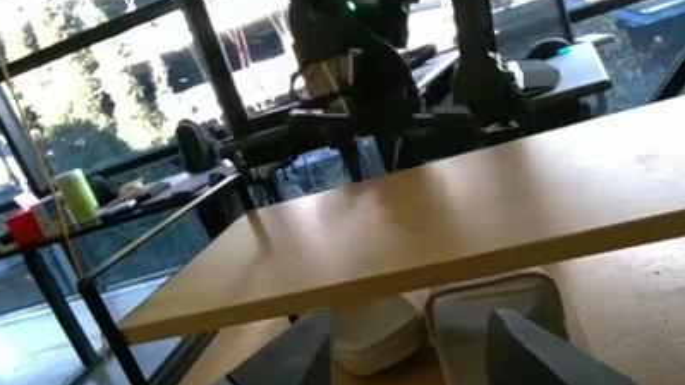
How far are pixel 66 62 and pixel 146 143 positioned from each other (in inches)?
24.29

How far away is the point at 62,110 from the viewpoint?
328.3cm

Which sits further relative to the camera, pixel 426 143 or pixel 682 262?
pixel 426 143

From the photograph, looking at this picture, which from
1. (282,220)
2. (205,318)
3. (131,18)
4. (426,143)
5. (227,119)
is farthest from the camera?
(131,18)

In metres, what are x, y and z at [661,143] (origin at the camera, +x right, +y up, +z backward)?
(0.176, 0.027, -0.302)

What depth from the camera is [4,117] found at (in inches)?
131.98

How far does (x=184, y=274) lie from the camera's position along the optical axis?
0.373 metres

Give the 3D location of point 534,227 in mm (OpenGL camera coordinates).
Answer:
(89, -16, -255)

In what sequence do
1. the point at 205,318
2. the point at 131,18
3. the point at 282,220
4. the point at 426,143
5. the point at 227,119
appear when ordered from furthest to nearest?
the point at 131,18 → the point at 227,119 → the point at 426,143 → the point at 282,220 → the point at 205,318

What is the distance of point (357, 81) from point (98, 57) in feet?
10.006

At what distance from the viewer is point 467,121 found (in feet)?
1.805

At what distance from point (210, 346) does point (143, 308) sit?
11.10 inches

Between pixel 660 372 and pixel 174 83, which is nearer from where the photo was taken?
pixel 660 372

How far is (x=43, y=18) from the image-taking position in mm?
3182

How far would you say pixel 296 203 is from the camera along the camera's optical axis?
0.464 metres

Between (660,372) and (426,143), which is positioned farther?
(426,143)

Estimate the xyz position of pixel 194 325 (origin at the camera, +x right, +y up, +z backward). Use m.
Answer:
(-0.081, -0.073, -0.302)

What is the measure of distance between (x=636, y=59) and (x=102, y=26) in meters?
2.816

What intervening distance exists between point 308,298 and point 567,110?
82.8 centimetres

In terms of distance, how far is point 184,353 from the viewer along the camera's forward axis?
57.4 cm

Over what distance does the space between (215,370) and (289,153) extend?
2.311ft

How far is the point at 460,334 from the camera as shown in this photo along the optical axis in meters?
0.387

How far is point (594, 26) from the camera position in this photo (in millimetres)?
2811
